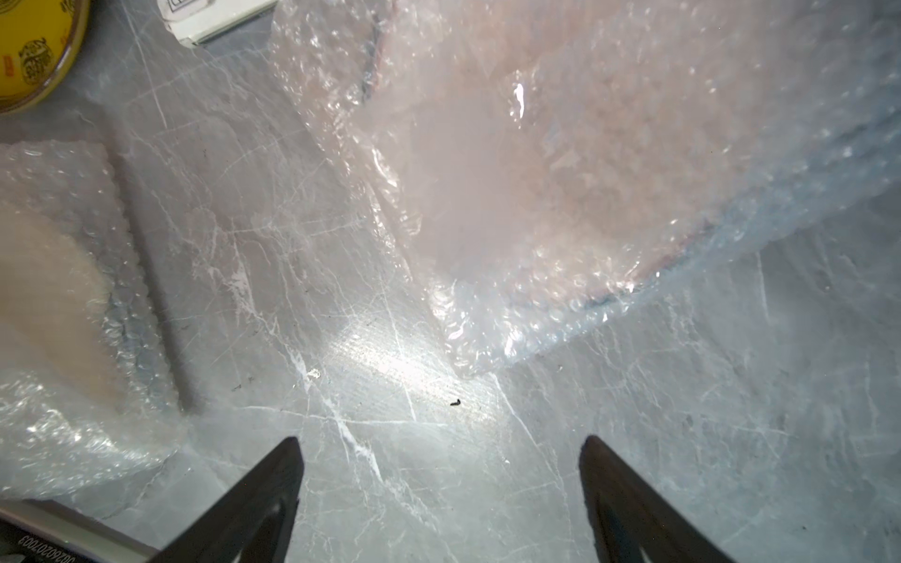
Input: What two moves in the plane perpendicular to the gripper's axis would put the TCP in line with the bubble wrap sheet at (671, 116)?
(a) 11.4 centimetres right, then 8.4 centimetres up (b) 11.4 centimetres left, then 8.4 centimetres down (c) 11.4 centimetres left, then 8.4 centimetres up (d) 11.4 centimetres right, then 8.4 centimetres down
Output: a
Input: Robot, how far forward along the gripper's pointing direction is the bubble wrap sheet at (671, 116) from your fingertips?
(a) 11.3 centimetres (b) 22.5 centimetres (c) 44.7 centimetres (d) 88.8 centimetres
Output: a
